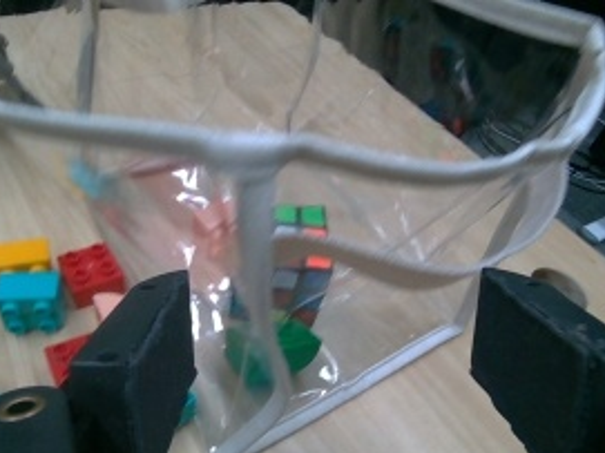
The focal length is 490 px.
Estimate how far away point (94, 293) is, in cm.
29.8
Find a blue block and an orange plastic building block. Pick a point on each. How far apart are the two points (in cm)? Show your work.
Blue block: pixel (30, 306), depth ~ 26.8 cm
Orange plastic building block: pixel (23, 255), depth ~ 28.1 cm
Difference across the image ~ 3.1 cm
Depth difference = 28.1 - 26.8 = 1.3 cm
Total distance = sqrt(difference across the image**2 + depth difference**2) = sqrt(3.1**2 + 1.3**2) = 3.4 cm
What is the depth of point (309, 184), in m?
0.43
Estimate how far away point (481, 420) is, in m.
0.31
